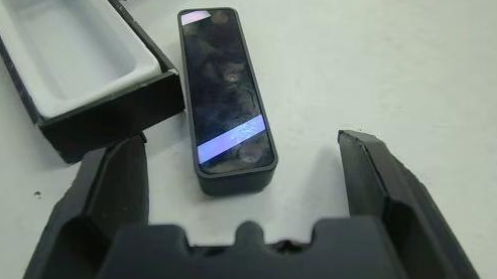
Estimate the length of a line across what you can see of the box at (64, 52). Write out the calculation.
Physical size ≈ 5.7 cm
Opposite edges: (12, 77), (133, 20)
Size in the image = √((133 − 12)² + (77 − 20)²) = 134 px
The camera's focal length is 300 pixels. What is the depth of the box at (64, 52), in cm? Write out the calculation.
Depth = focal length × physical size / size in the image = 300 × 5.7 / 134 = 12.8 cm
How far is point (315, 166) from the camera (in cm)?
13.8
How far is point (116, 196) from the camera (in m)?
0.094
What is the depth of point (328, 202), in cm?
12.8
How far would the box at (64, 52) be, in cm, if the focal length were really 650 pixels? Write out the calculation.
Depth = focal length × physical size / size in the image = 650 × 5.7 / 134 = 27.6 cm
